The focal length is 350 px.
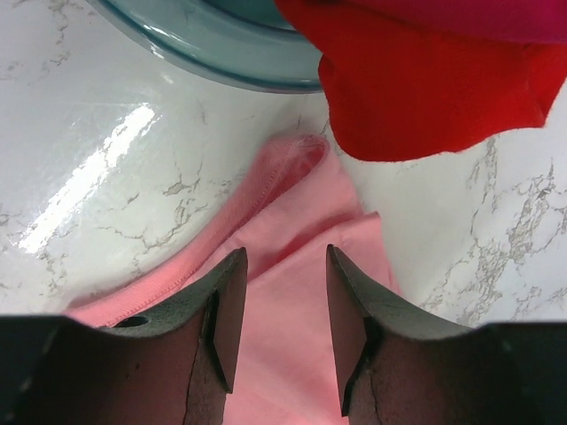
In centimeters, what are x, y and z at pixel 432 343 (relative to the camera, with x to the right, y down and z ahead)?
(1.7, 1.6, 4.1)

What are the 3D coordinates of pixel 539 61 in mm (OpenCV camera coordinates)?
(67, -41, 92)

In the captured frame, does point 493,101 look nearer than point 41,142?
Yes

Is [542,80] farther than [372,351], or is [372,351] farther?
[542,80]

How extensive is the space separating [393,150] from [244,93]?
3.99 inches

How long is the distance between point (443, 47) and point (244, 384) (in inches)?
7.60

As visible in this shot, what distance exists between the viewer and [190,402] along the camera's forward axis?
0.226ft

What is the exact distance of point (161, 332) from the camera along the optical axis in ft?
0.20

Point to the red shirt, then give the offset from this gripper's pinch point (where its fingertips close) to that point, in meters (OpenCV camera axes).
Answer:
[425, 80], offset (0.036, -0.052, -0.062)

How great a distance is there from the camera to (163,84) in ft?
0.54

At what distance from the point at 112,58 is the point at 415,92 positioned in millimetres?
138

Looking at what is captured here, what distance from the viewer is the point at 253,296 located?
181 mm

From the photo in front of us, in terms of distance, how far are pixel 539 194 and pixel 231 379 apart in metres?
0.24

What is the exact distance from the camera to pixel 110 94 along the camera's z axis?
16.1 centimetres

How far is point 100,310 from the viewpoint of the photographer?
0.583ft

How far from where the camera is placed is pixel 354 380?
84 millimetres

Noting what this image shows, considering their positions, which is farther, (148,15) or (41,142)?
(41,142)

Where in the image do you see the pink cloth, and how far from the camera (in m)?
(292, 345), 0.196 m

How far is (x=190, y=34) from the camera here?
90 millimetres
